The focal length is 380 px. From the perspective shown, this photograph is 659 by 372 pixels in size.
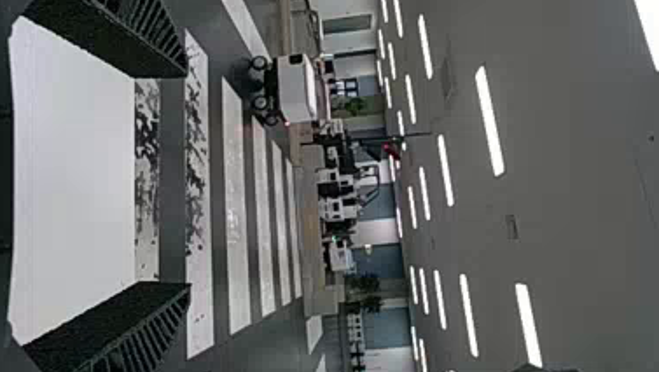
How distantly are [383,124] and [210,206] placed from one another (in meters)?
12.39

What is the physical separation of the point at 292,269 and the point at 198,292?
128.85 inches

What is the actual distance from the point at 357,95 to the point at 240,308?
12.51 metres

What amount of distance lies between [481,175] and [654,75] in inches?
116.02

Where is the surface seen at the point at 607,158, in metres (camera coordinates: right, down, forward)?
(1.751, -0.177, 2.363)

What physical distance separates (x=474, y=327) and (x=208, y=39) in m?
5.44

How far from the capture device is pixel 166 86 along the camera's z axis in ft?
7.81

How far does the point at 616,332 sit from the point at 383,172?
40.710 ft

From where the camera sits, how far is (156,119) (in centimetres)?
222.0

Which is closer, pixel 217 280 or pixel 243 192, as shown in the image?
pixel 217 280

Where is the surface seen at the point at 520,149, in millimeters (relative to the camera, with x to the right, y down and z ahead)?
(1826, -354, 3613)

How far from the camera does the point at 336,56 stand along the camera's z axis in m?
15.01

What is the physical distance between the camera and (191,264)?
2.49 metres

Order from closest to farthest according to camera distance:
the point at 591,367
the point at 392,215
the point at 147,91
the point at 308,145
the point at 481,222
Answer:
the point at 147,91, the point at 591,367, the point at 481,222, the point at 308,145, the point at 392,215

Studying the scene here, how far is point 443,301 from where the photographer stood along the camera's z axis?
787.6 centimetres

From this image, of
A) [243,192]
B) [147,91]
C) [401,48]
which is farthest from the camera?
[401,48]

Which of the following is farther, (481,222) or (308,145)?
(308,145)

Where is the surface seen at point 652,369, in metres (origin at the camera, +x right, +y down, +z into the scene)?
(1.867, 1.061, 2.196)

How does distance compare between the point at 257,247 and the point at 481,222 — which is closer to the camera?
the point at 257,247

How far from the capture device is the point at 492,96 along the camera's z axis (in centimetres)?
417.7

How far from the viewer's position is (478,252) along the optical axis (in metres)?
5.29

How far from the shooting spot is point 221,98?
3.38 meters

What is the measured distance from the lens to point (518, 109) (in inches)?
139.67
